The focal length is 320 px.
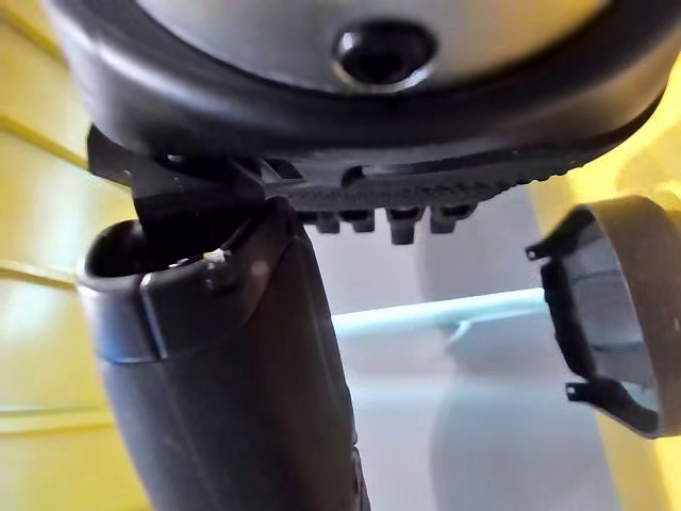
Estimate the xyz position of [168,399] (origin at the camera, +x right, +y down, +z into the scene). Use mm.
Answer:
(-32, 25, 57)

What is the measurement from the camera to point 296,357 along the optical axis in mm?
70

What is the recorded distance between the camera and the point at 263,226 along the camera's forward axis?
0.065 meters

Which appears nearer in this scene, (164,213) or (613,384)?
(164,213)

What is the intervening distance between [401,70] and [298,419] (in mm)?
73

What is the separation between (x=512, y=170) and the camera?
0.072 meters

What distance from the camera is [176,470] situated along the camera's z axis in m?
0.065

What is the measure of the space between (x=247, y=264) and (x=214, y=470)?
44mm

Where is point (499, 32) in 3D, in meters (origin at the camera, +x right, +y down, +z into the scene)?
(0.024, -0.036, 0.050)

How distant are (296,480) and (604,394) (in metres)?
0.182

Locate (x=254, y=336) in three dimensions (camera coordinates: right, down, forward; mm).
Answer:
(-17, 14, 61)

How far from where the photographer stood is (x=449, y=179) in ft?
0.252

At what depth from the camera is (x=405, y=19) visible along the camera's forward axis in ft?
0.156

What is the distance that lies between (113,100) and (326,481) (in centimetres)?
9.5

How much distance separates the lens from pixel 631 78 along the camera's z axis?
0.054 meters

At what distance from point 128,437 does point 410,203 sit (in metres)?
0.082

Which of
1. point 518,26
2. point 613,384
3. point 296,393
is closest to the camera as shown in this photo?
point 518,26

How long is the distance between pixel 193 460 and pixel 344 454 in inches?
1.55

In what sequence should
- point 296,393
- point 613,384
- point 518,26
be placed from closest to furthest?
1. point 518,26
2. point 296,393
3. point 613,384

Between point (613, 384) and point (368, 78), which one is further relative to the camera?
point (613, 384)

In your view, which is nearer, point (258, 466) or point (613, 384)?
point (258, 466)

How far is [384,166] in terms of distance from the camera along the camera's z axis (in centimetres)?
7.2

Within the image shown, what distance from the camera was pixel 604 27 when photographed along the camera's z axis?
5.1cm
